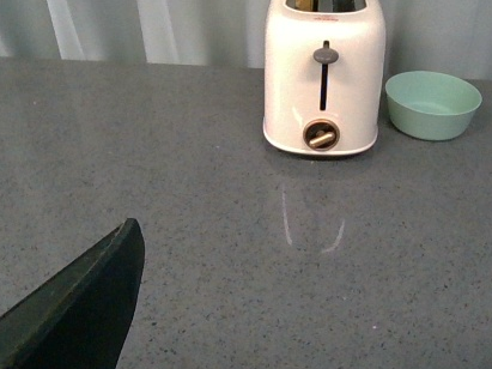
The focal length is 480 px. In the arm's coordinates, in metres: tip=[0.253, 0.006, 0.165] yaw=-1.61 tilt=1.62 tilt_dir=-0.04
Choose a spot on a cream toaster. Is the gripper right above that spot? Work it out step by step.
Cream toaster: at (323, 65)
Spot straight below the gripper: below the image
Offset right in the image ≈ 0.032 m
Offset up in the image ≈ 0.376 m
Image right, in the arm's axes = (cos(yaw), sin(yaw)) = (cos(-1.61), sin(-1.61)) = (-0.039, -0.999)
Image up, in the arm's axes = (-sin(yaw), cos(yaw)) = (0.999, -0.039)
Move = offset right × image right + offset up × image up = 0.032 × (-0.039, -0.999) + 0.376 × (0.999, -0.039) = (0.374, -0.047) m
Target = tip + move = (0.253, 0.006) + (0.374, -0.047) = (0.627, -0.041) m
Distance to move = √(0.374² + (-0.047)²) = 0.377 m
Lined up (within 0.02 m)? 0.377 ≥ 0.02, so no
